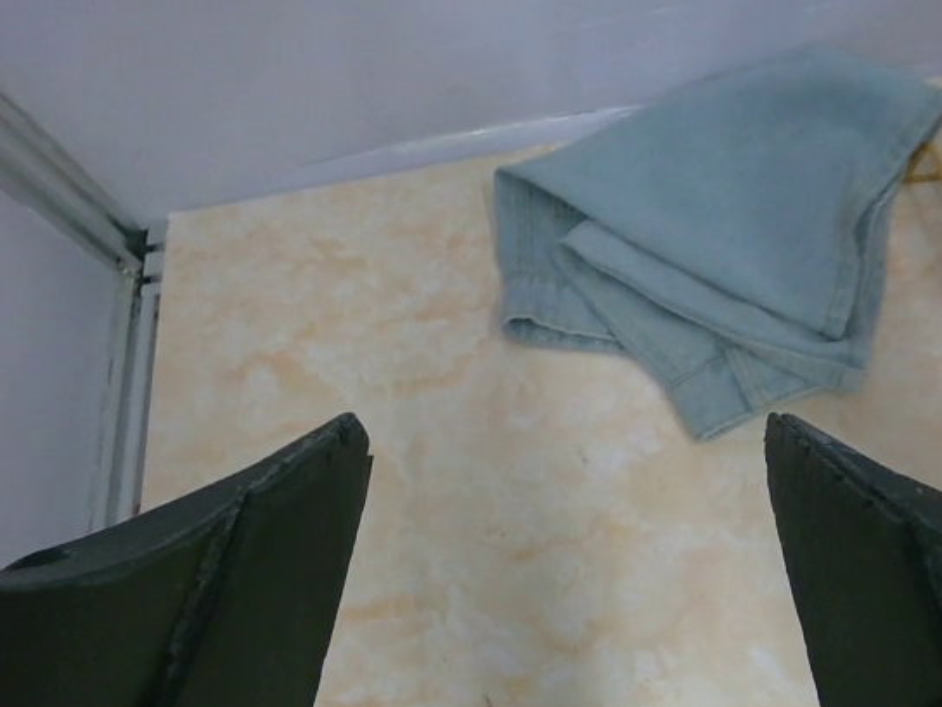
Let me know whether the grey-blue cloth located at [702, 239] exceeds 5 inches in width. yes
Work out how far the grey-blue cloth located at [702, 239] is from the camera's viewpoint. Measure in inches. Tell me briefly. Its depth is about 17.8 inches.
